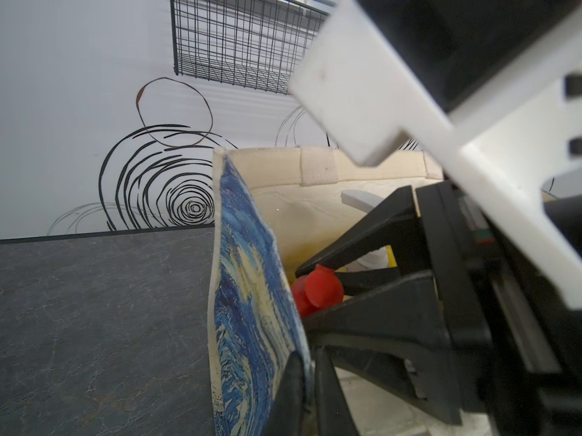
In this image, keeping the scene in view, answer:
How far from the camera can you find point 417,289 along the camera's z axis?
7.6 centimetres

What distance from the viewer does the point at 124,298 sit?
0.400 meters

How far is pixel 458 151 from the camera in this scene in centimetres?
4.8

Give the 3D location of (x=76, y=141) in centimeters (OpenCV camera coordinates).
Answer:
(-35.9, -12.0, 44.1)

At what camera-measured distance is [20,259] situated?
0.424 meters

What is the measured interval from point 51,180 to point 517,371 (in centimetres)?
62.8

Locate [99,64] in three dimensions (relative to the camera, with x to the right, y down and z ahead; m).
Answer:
(-0.287, -0.217, 0.393)

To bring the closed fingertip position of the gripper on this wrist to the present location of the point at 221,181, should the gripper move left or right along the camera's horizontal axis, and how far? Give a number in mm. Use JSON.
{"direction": "left", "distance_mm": 54}

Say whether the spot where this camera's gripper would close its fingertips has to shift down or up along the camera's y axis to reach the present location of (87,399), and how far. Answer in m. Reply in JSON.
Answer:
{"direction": "down", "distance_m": 0.146}

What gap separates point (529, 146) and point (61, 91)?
555 millimetres

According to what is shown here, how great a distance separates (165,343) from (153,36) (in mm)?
430

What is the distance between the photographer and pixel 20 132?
0.411m

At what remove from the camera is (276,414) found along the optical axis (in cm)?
6.4

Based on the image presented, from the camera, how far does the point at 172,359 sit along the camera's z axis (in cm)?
34.4

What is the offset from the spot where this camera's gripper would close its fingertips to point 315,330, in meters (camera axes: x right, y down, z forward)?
(0.003, -0.007, 0.008)

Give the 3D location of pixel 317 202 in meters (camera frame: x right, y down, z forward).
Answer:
(0.026, -0.014, 0.235)

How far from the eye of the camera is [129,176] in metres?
0.497

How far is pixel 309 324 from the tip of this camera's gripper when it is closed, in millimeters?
14

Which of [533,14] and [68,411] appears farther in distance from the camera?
[68,411]

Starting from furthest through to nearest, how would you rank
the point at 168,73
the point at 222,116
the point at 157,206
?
1. the point at 157,206
2. the point at 222,116
3. the point at 168,73

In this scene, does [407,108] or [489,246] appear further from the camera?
[489,246]

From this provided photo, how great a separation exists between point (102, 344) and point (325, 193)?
35.6 centimetres

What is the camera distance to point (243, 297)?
168 millimetres

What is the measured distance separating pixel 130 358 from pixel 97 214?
30.1 centimetres

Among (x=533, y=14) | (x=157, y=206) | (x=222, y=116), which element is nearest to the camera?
(x=533, y=14)

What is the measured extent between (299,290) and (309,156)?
0.135 meters

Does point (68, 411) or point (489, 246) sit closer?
point (489, 246)
